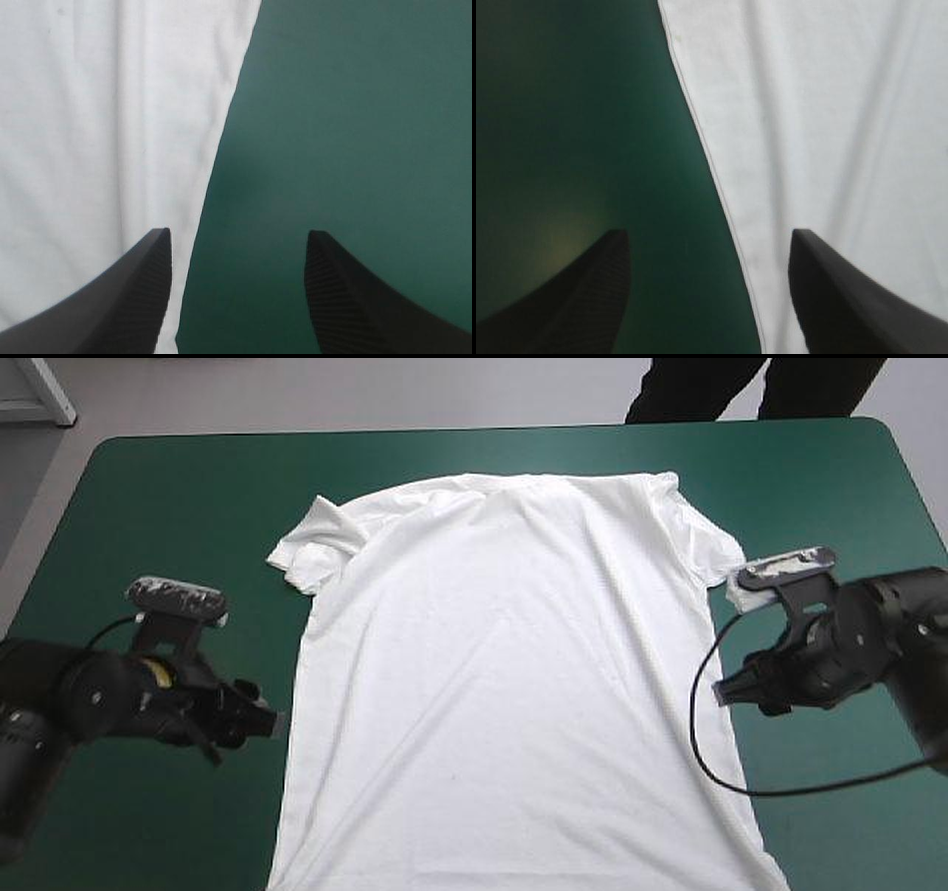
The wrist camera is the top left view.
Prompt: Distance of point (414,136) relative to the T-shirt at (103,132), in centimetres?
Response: About 22.3 cm.

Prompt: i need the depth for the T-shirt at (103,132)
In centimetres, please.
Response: About 24.4 cm.

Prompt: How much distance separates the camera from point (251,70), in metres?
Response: About 0.258 m.

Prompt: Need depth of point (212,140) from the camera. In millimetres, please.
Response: About 254 mm.

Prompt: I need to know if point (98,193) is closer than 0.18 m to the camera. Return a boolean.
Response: False

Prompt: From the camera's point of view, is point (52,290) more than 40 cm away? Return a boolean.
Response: False

